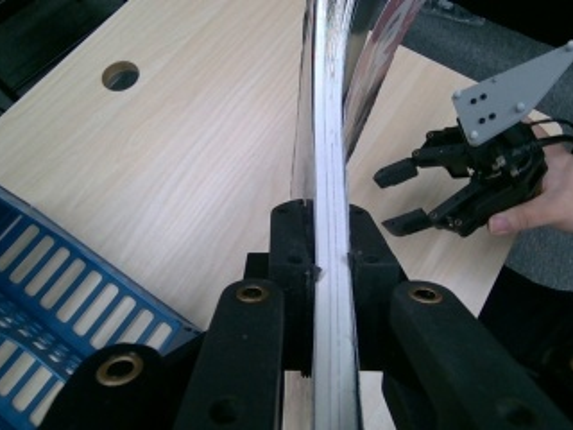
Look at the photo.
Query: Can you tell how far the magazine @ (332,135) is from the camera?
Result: 3.6 inches
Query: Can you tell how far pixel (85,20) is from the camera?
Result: 54.6 inches
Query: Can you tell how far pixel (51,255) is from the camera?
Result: 16.5 inches
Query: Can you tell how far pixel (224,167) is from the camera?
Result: 18.1 inches
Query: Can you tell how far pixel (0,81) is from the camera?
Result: 39.8 inches
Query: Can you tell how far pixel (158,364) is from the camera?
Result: 2.4 inches
